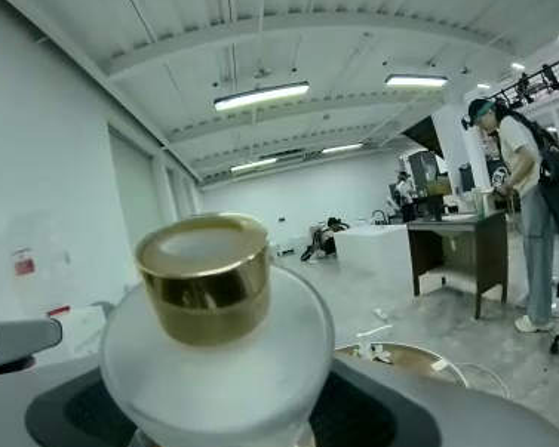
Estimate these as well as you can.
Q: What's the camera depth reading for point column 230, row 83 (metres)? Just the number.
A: 2.61
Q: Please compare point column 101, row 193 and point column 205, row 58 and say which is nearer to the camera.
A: point column 101, row 193
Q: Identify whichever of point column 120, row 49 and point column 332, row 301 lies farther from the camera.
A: point column 332, row 301
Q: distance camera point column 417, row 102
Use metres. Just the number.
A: 4.44
